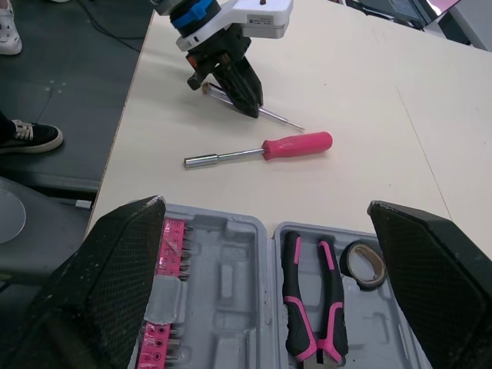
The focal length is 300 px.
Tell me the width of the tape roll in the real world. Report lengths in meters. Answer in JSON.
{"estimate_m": 0.04}

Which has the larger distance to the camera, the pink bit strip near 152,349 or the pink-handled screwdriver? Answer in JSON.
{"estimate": "pink-handled screwdriver"}

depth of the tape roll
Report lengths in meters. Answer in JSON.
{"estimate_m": 0.28}

